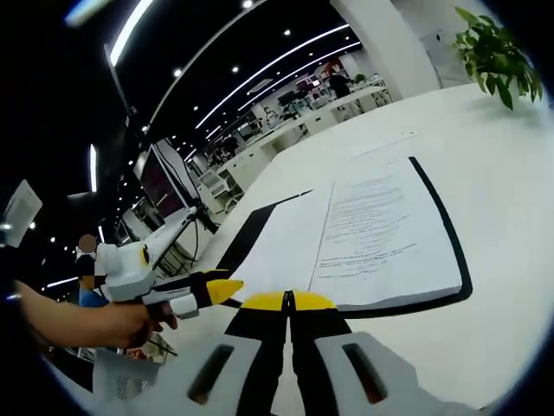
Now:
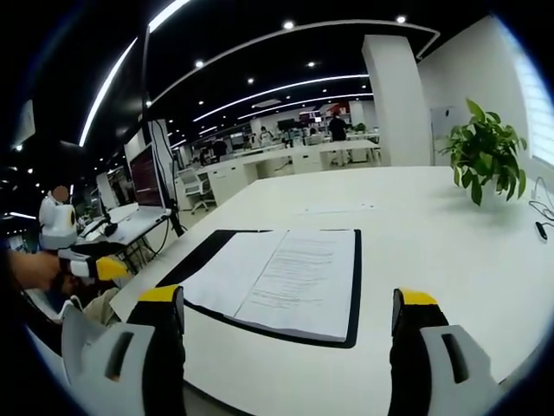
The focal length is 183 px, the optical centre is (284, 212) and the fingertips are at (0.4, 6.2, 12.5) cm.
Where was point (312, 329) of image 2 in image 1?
[416, 289]
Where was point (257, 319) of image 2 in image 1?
[338, 299]
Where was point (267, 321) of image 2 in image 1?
[353, 298]
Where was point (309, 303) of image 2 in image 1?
[400, 254]
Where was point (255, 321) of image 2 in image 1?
[336, 302]
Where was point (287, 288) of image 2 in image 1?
[362, 244]
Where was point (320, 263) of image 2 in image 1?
[390, 202]
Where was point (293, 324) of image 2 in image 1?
[390, 290]
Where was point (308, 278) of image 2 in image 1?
[383, 224]
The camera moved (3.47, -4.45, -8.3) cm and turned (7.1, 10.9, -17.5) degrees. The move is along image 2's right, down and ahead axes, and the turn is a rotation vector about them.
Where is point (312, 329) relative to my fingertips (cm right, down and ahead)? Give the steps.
Match in image 1: (416, 289)
Lens distortion: too large to triangulate
Estimated depth: about 22.3 cm
Right of the camera: about 4.1 cm
Down from the camera: about 16.7 cm
From the fingertips = (right, down, depth) - fingertips = (4.1, 16.7, 22.3) - (0.4, 6.2, 12.5) = (3.7, 10.5, 9.8) cm
Between the fingers? no
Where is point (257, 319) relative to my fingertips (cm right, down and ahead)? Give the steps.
Match in image 1: (338, 299)
Lens distortion: too large to triangulate
Estimated depth: about 26.0 cm
Right of the camera: about -4.3 cm
Down from the camera: about 17.3 cm
From the fingertips = (right, down, depth) - fingertips = (-4.3, 17.3, 26.0) - (0.4, 6.2, 12.5) = (-4.7, 11.1, 13.5) cm
Between the fingers? no
